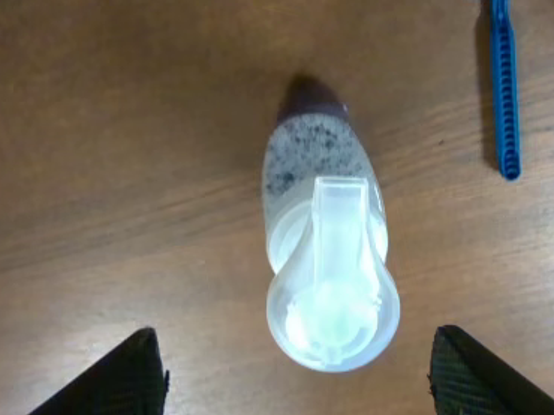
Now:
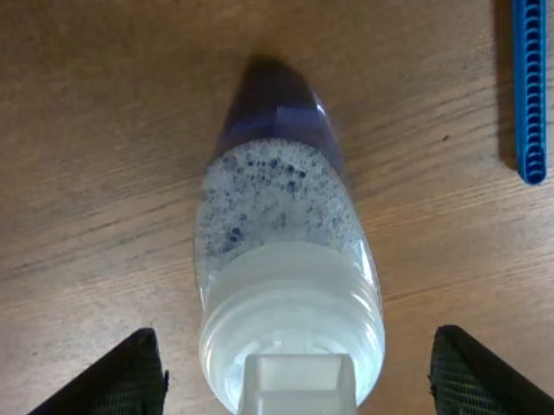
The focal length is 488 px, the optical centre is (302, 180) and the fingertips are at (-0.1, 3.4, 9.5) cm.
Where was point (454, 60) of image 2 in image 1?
[447, 83]
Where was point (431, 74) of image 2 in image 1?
[430, 92]
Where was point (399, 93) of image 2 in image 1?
[405, 106]
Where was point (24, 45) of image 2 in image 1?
[127, 62]
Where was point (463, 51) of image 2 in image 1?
[454, 76]
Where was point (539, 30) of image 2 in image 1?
[510, 60]
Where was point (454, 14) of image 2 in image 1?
[447, 48]
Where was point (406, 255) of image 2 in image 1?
[411, 240]
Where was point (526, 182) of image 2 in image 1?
[506, 179]
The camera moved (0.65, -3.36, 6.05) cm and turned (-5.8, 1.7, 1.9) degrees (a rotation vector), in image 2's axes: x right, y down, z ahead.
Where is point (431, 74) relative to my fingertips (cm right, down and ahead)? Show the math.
In image 1: (430, 92)
Lens distortion: small
With the camera's turn undone = (430, 92) rotated by (5.8, -1.7, -1.9) degrees = (414, 37)
Shift in y = 37 - 74 = -37 px
Pixels from centre = 37 - 180 = -143 px
Depth = (focal length * move down - pixels from centre * move ahead) / shift = (488 * (-3.36) - (-143) * 6.05) / (-37) = (-1639.68 - (-865.15)) / (-37) = -774.53 / (-37) = 20.9 cm
Right of the camera = (x - centre x) * depth / focal length = (431 - 302) * 20.9 / 488 = 5.5 cm
Down from the camera = (y - centre y) * depth / focal length = (74 - 180) * 20.9 / 488 = -4.5 cm
From the fingertips = (right, down, depth) - fingertips = (5.5, -4.5, 20.9) - (-0.1, 3.4, 9.5) = (5.6, -7.9, 11.4) cm
Would closing now pinch that exact spot? no
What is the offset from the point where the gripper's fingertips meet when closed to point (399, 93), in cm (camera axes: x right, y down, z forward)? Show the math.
In image 1: (405, 106)
Lens distortion: small
With the camera's turn undone = (405, 106) rotated by (5.8, -1.7, -1.9) degrees = (389, 52)
Shift in y = 52 - 93 = -41 px
Pixels from centre = 52 - 180 = -128 px
Depth = (focal length * move down - pixels from centre * move ahead) / shift = (488 * (-3.36) - (-128) * 6.05) / (-41) = (-1639.68 - (-774.4)) / (-41) = -865.28 / (-41) = 21.1 cm
Right of the camera = (x - centre x) * depth / focal length = (399 - 302) * 21.1 / 488 = 4.2 cm
Down from the camera = (y - centre y) * depth / focal length = (93 - 180) * 21.1 / 488 = -3.8 cm
From the fingertips = (right, down, depth) - fingertips = (4.2, -3.8, 21.1) - (-0.1, 3.4, 9.5) = (4.3, -7.2, 11.6) cm
Would closing now pinch that exact spot? no
